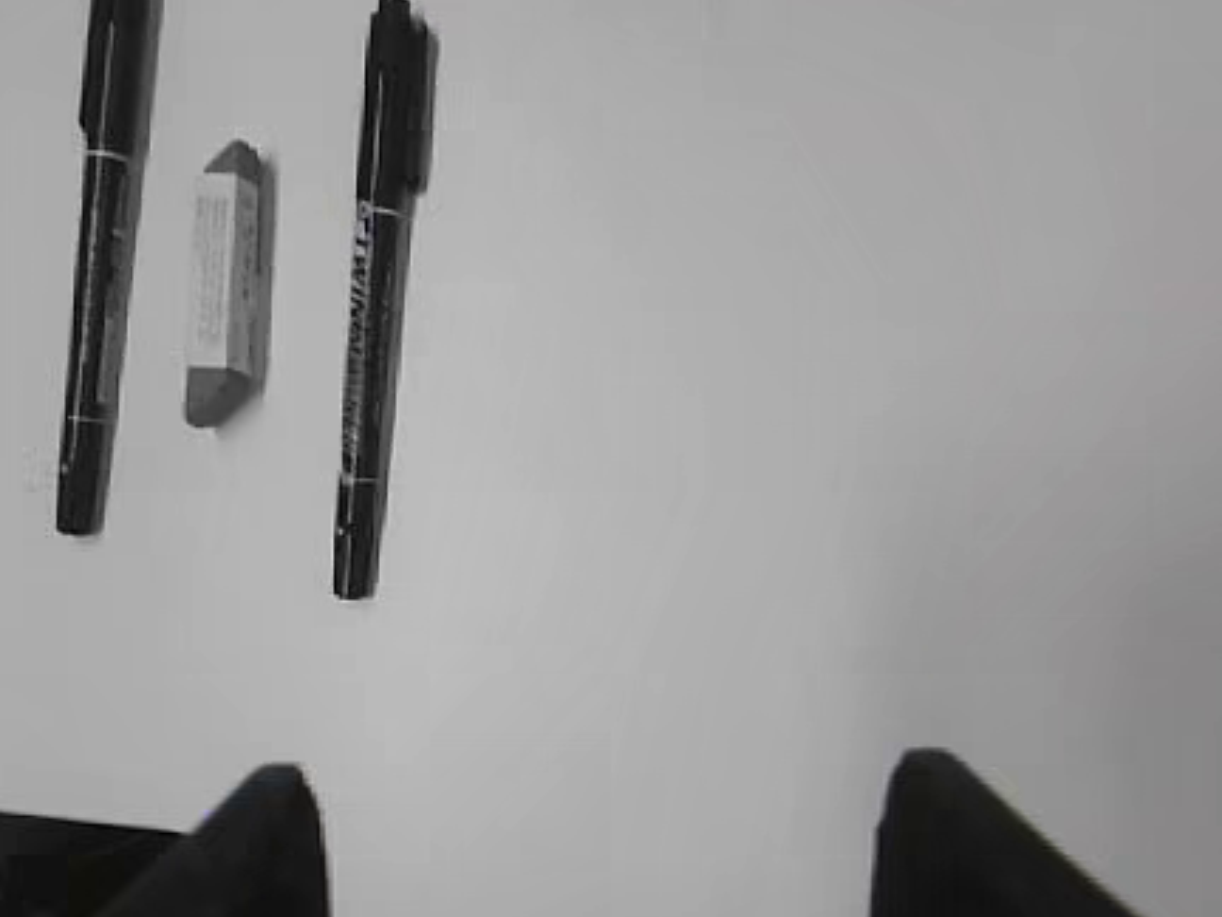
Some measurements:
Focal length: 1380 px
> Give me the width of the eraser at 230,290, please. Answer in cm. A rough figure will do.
2 centimeters.
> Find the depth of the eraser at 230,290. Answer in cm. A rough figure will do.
32 centimeters.
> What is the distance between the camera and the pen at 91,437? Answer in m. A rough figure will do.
0.33 meters.
